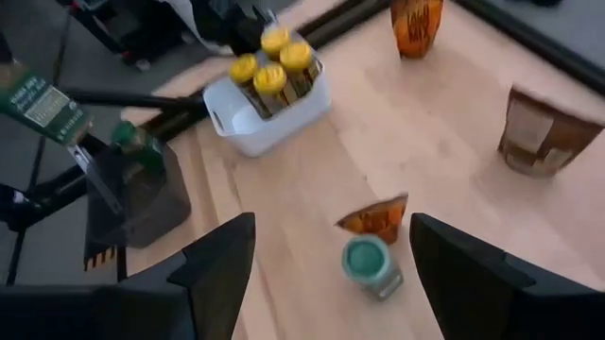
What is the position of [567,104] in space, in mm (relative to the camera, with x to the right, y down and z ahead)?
(339, -85, 390)

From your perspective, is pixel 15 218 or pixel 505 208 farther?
pixel 15 218

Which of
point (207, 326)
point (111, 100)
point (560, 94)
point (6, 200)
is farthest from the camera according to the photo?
point (6, 200)

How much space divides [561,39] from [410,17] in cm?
21.0

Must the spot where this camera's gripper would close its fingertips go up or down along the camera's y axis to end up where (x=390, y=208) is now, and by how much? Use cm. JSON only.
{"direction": "down", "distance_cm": 2.2}

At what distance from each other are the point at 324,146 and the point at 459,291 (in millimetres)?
419

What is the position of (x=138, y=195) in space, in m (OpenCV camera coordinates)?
(-0.317, 0.047, 0.584)

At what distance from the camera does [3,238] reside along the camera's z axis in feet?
6.614

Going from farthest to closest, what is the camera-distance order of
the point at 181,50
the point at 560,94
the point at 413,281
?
the point at 181,50, the point at 560,94, the point at 413,281

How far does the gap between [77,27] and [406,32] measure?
443.0cm

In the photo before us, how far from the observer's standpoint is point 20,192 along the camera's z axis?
2.132 feet

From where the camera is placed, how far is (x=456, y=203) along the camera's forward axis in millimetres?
380

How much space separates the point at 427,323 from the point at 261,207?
0.893ft

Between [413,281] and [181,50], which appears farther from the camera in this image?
[181,50]

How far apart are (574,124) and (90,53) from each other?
3872 mm

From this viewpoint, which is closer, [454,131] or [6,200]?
[454,131]

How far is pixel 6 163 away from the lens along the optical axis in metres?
2.563

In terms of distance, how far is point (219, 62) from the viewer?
710 mm

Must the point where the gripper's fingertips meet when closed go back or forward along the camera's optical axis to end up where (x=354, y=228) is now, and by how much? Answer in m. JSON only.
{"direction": "forward", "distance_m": 0.240}

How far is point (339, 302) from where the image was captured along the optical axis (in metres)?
0.372

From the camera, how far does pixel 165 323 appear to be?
0.164 feet

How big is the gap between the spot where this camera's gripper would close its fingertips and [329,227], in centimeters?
32.1

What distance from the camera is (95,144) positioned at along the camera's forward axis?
22.84 inches

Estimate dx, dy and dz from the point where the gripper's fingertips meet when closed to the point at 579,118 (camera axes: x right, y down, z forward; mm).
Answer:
(233, -65, 159)

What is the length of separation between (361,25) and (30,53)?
4.446 metres

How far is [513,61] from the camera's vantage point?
17.54 inches

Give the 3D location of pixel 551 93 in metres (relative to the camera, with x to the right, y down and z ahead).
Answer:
(0.330, -0.102, 0.404)
